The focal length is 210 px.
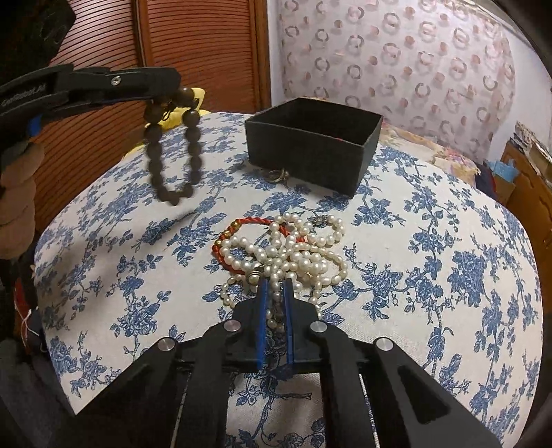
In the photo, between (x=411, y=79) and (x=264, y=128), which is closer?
(x=264, y=128)

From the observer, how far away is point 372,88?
4.774ft

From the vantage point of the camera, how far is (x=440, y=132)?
1.323 meters

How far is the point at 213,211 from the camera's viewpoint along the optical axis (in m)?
0.194

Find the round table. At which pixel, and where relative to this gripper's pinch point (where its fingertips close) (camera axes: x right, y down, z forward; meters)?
(449, 276), offset (0.145, 0.000, 0.002)

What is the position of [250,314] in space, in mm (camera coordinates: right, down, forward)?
(-10, 35, 86)

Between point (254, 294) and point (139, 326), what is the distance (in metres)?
0.090

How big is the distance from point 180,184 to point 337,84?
6.769 ft

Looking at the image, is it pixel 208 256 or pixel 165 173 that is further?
pixel 165 173

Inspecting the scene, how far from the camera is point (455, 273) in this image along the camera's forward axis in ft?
0.430

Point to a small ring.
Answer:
(278,175)

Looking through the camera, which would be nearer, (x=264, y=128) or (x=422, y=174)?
(x=264, y=128)

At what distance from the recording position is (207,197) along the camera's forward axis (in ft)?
0.685

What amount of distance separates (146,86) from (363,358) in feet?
0.531

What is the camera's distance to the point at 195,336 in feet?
0.388

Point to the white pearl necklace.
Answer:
[290, 257]

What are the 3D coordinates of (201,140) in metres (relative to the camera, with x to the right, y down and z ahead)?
(-0.119, -0.150, 0.311)

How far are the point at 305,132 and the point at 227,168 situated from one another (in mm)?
109

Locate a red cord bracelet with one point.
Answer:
(240, 222)

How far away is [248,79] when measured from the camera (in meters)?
1.043

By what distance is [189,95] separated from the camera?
10.7cm
